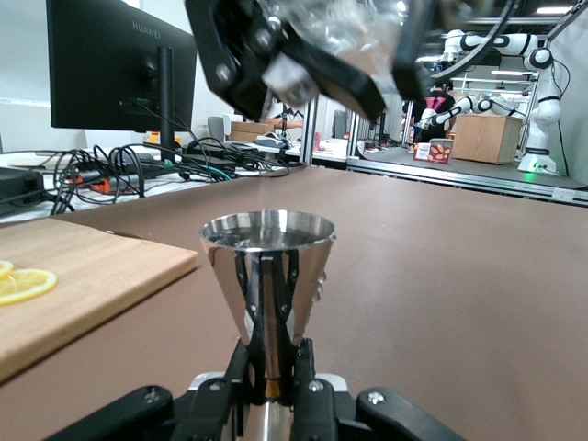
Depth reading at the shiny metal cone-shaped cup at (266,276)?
103mm.
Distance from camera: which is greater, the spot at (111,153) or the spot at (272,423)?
The spot at (111,153).
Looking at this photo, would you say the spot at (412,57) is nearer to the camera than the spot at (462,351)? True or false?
True.
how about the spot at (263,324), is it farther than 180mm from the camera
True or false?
False.
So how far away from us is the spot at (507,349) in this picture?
311mm.
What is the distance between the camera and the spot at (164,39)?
1058mm.
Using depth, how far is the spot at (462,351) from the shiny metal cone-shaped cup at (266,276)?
266mm.
